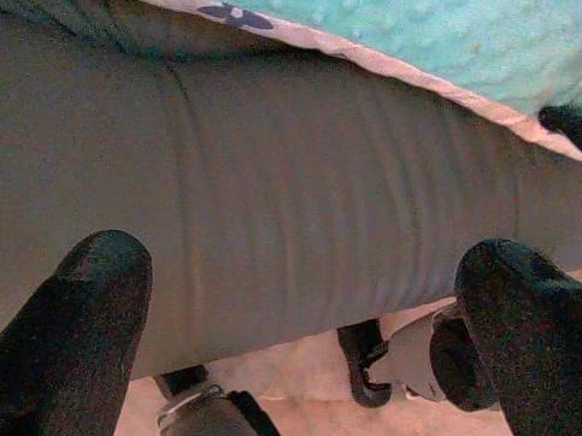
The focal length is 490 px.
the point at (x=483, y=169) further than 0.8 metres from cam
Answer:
nope
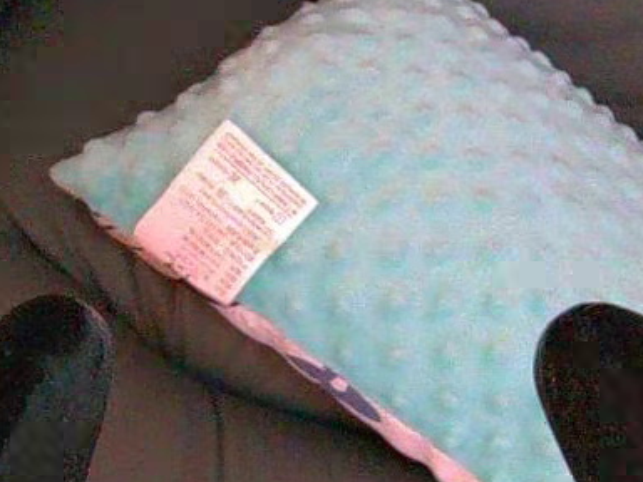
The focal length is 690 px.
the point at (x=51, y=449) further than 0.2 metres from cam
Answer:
nope
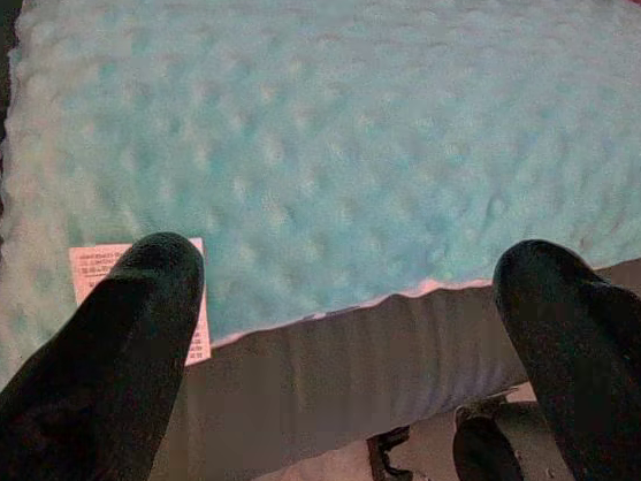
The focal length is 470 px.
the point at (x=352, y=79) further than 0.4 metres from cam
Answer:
nope
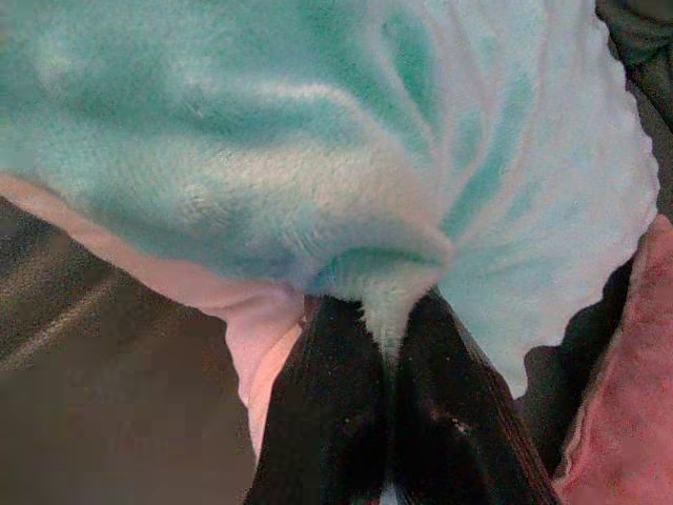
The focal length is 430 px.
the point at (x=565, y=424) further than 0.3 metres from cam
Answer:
nope
